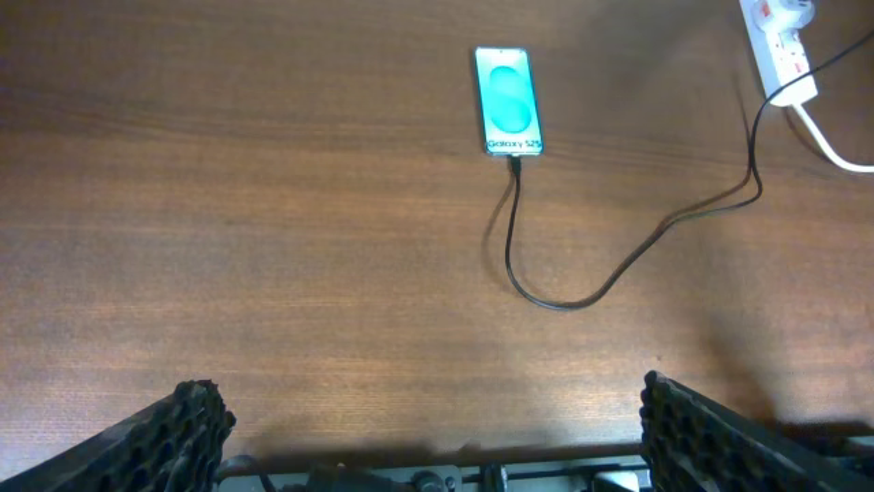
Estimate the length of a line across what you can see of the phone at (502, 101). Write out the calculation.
Physical size ≈ 6.8 cm
Opposite edges: (481, 104), (534, 97)
Apparent size = √((534 - 481)² + (104 - 97)²) = 53 px
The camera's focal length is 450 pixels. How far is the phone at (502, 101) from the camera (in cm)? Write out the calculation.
Depth = focal length · physical size / apparent size = 450 · 6.8 / 53 = 57.7 cm
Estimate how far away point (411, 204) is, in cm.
48.0
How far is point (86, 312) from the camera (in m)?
0.396
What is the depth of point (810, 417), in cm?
49.3
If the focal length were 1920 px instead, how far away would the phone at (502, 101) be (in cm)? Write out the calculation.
Depth = focal length · physical size / apparent size = 1920 · 6.8 / 53 = 246.3 cm
